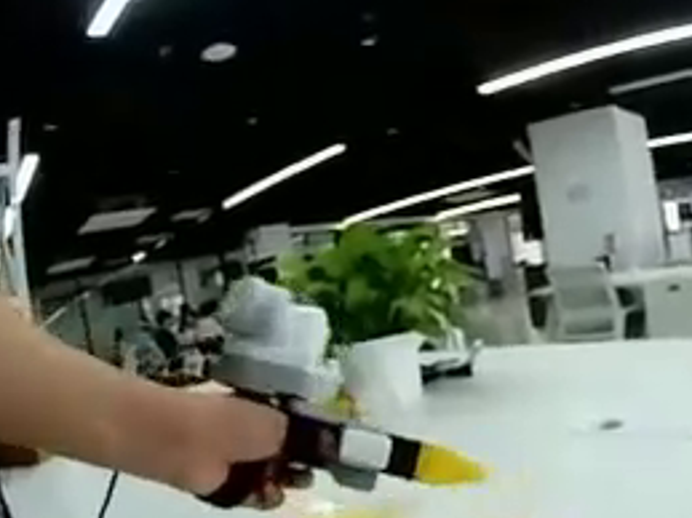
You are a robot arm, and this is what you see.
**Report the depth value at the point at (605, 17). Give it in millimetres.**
3479

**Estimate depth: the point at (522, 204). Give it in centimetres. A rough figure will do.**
579

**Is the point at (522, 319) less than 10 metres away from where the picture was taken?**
yes

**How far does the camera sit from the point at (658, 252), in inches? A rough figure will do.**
204

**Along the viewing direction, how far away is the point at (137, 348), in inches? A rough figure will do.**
231

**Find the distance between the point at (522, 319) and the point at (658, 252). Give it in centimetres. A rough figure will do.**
162

